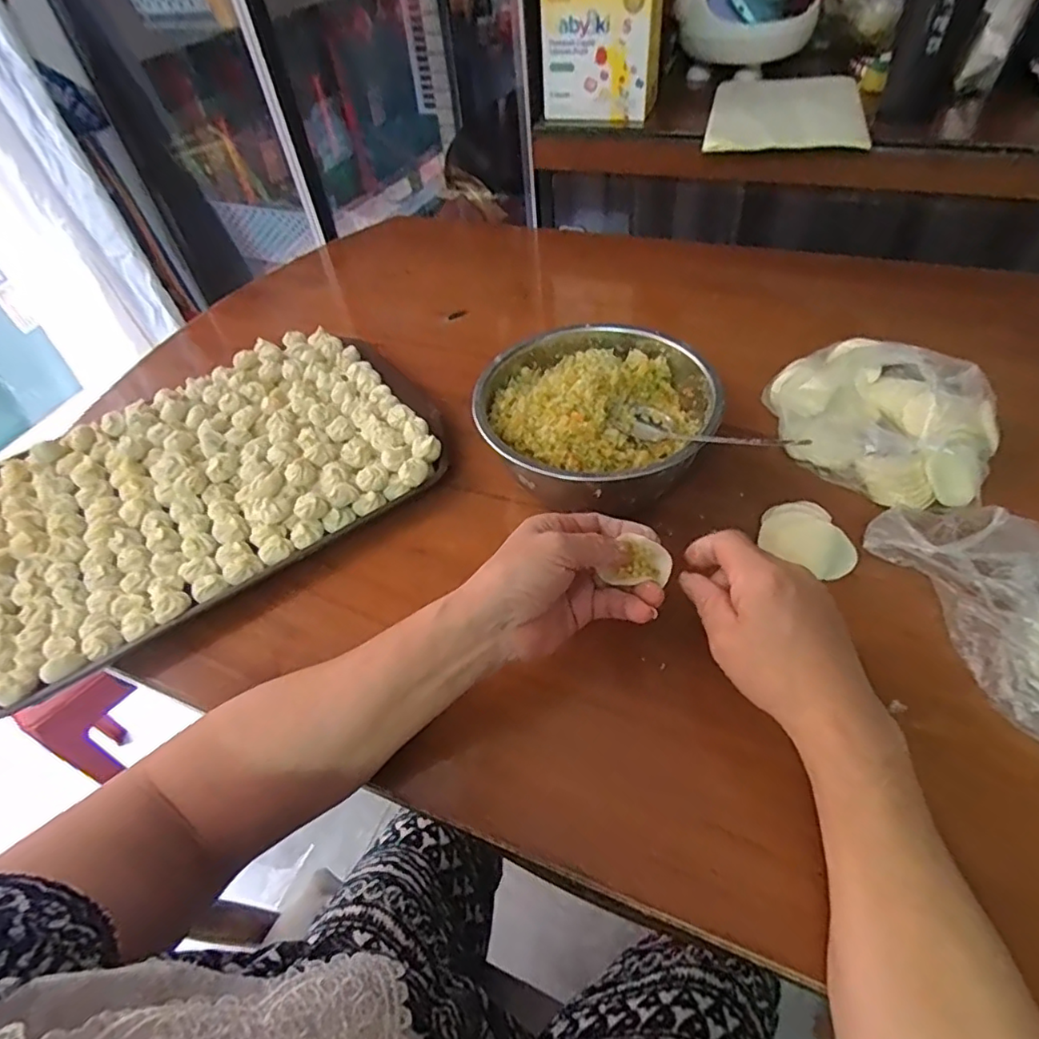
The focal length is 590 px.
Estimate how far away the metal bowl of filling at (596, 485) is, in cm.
48.5
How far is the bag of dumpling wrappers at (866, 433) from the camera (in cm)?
48.5
